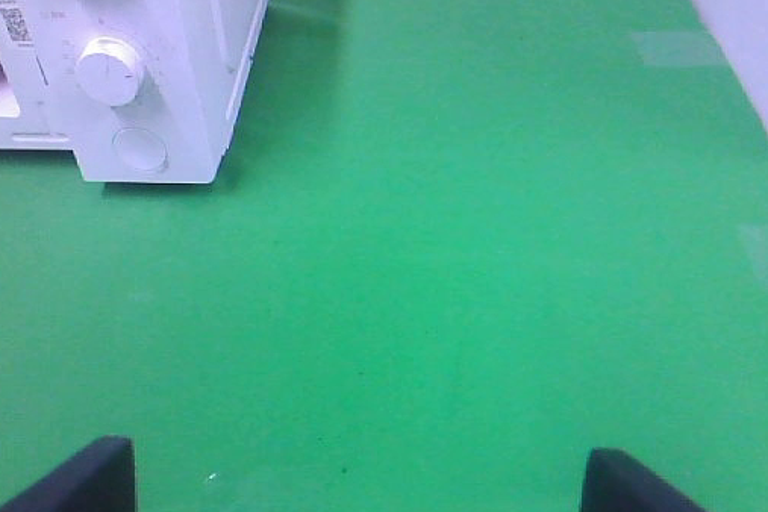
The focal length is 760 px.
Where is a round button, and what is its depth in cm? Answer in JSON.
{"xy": [111, 68], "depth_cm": 43.7}
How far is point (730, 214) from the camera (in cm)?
51.3
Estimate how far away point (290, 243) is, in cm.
50.0
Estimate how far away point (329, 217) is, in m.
0.515
